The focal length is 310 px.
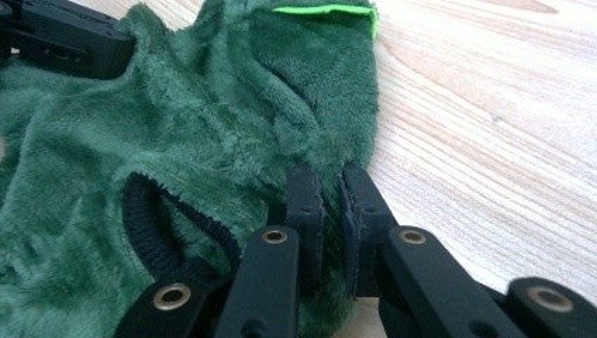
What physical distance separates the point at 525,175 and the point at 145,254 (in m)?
0.129

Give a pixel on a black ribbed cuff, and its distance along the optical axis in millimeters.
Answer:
[151,227], 87 millimeters

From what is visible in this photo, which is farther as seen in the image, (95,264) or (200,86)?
(200,86)

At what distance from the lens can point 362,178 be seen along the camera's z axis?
0.087m

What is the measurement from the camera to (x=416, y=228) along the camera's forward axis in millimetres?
71

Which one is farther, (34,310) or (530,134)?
(530,134)

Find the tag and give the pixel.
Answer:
(324, 10)

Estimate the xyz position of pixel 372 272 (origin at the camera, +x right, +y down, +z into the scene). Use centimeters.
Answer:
(1.9, 2.6, 7.6)

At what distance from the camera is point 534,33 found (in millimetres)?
131

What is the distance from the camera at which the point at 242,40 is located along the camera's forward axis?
109 mm

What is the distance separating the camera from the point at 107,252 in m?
0.087

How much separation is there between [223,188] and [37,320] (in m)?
0.059

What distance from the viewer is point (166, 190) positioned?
0.086 metres

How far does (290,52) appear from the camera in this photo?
0.325 feet

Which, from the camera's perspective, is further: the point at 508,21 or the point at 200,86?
the point at 508,21

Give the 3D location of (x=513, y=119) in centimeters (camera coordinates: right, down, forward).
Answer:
(8.4, -1.9, 11.8)

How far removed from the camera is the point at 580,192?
10.4 cm

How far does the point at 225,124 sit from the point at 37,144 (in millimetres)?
57

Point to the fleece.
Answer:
(213, 127)

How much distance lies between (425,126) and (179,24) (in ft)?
0.462
